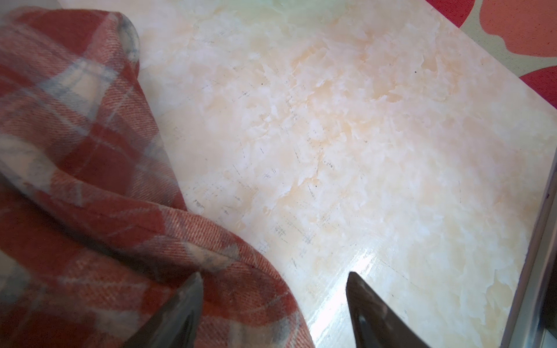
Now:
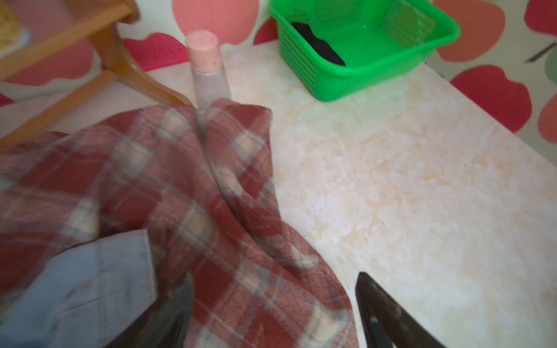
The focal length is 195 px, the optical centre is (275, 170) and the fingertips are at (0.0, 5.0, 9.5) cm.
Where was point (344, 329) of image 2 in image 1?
[288, 344]
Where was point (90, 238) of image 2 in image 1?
out of view
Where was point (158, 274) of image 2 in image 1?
out of view
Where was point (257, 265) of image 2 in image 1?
[108, 312]
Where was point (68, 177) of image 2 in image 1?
out of view
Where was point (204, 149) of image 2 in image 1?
out of view
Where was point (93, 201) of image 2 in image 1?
out of view
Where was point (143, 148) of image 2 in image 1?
out of view
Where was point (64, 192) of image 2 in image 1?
out of view
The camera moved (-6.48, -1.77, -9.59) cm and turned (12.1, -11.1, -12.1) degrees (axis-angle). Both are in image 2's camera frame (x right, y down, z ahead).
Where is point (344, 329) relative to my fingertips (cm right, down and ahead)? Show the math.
Match in image 1: (288, 344)
Lens distortion: small
Without the rotation = (288, 344) rotated by (-12.1, 11.1, 12.1) degrees = (282, 444)
Shift in y = 444 - 329 = 115 px
Pixels from centre = 444 - 170 = 274 px
Depth = (focal length · move down - pixels from centre · move ahead) / shift = (195 · (-1.77) - 274 · (-9.59)) / 115 = (-345.15 - (-2627.66)) / 115 = 2282.51 / 115 = 19.8 cm
Right of the camera ≈ 7.0 cm
Down from the camera ≈ 15.1 cm
From the fingertips = (right, down, depth) - fingertips = (7.0, 15.1, 19.8) - (0.0, 5.0, 9.5) = (7.0, 10.1, 10.3) cm
Between the fingers? no
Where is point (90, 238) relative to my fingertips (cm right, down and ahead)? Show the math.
Match in image 1: out of view, so can't triangulate
Depth ≈ 20.3 cm
Right of the camera ≈ -19.3 cm
Down from the camera ≈ 6.6 cm
From the fingertips = (right, down, depth) - fingertips = (-19.3, 6.6, 20.3) - (0.0, 5.0, 9.5) = (-19.3, 1.6, 10.8) cm
Between the fingers? no
